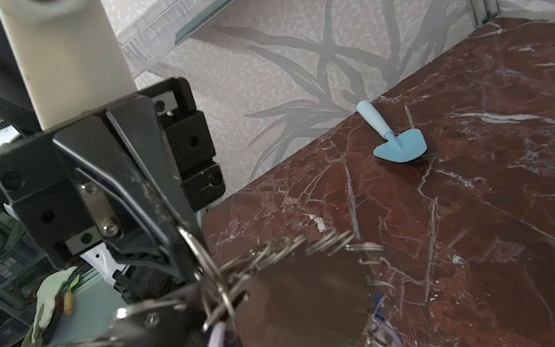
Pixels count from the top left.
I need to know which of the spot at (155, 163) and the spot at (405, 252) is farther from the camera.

spot at (405, 252)

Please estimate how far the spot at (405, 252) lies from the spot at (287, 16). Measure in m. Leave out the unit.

0.479

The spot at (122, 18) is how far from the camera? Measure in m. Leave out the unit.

0.559

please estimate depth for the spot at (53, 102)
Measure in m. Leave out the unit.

0.121

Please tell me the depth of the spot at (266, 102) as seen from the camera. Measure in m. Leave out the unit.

0.718

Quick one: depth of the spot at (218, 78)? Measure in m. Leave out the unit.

0.664

